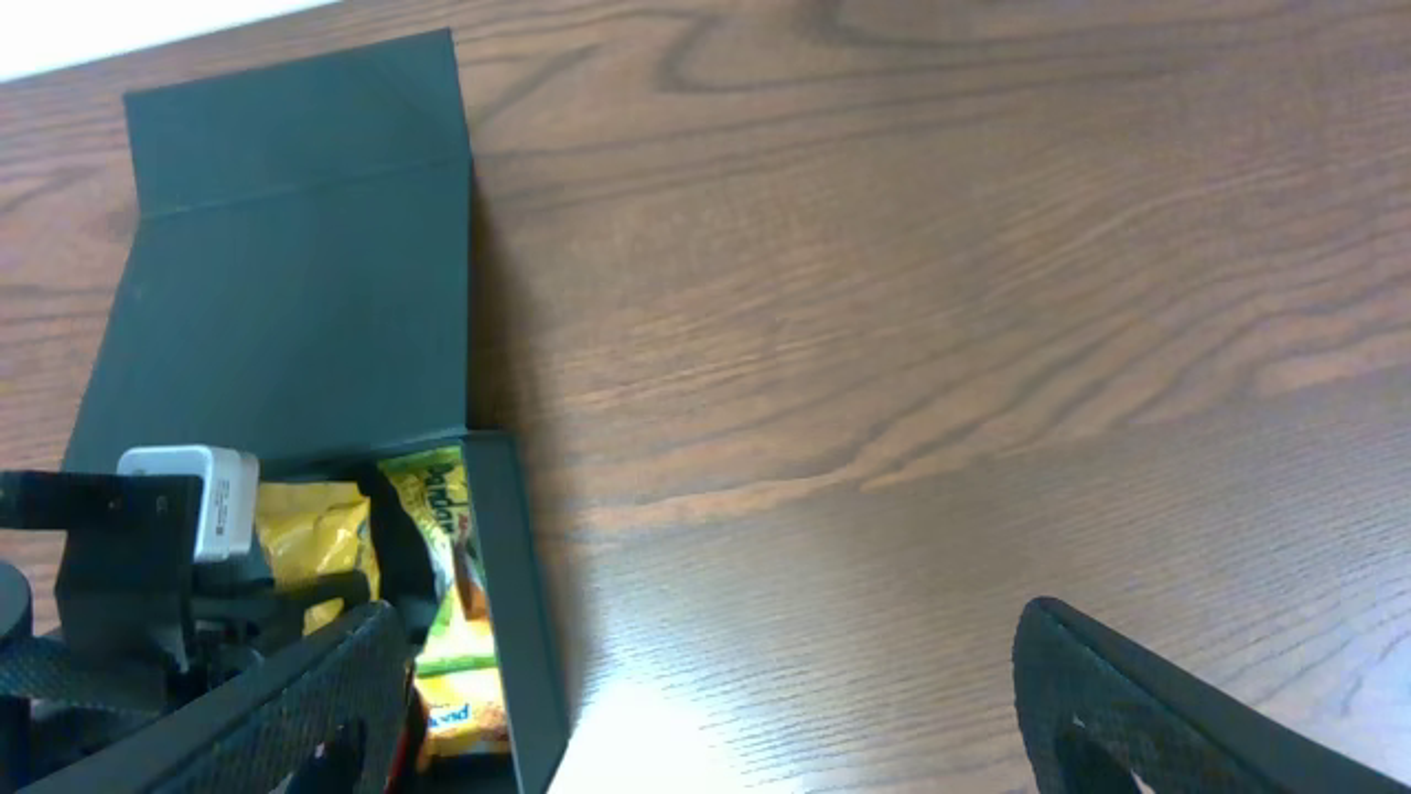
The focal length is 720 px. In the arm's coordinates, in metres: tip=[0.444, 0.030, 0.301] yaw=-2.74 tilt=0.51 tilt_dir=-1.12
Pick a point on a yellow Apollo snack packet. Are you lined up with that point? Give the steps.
Yellow Apollo snack packet: at (311, 514)
Spot straight below the gripper: (717, 500)
Gap right in the picture ≈ -0.185 m
Gap up in the picture ≈ -0.003 m
Picture right, in the arm's axes = (cos(yaw), sin(yaw)) = (cos(-2.74), sin(-2.74)) = (-0.920, -0.391)
Picture up, in the arm's axes = (-sin(yaw), cos(yaw)) = (0.391, -0.920)
Move = gap right × picture right + gap up × picture up = -0.185 × (-0.920, -0.391) + (-0.003) × (0.391, -0.920) = (0.169, 0.075) m
Goal = tip + move = (0.444, 0.030) + (0.169, 0.075) = (0.613, 0.105) m
Distance to move = √(0.169² + 0.075²) = 0.185 m
Lined up (within 0.02 m)? 0.185 ≥ 0.02, so no
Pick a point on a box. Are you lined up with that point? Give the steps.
Box: at (287, 345)
Spot straight below the gripper: (717, 500)
Gap right in the picture ≈ -0.218 m
Gap up in the picture ≈ 0.080 m
Picture right, in the arm's axes = (cos(yaw), sin(yaw)) = (cos(-2.74), sin(-2.74)) = (-0.920, -0.391)
Picture up, in the arm's axes = (-sin(yaw), cos(yaw)) = (0.391, -0.920)
Move = gap right × picture right + gap up × picture up = -0.218 × (-0.920, -0.391) + 0.080 × (0.391, -0.920) = (0.232, 0.012) m
Goal = tip + move = (0.444, 0.030) + (0.232, 0.012) = (0.676, 0.042) m
Distance to move = √(0.232² + 0.012²) = 0.232 m
Lined up (within 0.02 m)? 0.232 ≥ 0.02, so no
